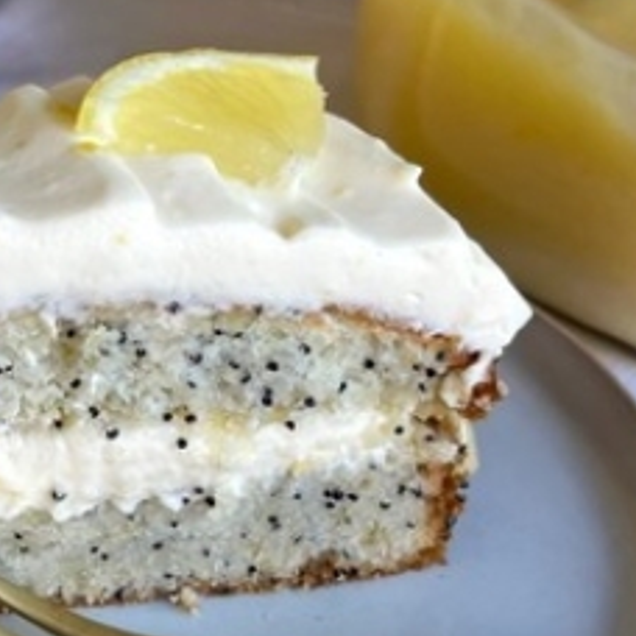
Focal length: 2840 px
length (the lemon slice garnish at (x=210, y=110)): 3.4 cm.
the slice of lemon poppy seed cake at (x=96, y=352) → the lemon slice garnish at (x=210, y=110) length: 3.7 cm.
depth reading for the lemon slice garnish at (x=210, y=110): 39.0 cm.
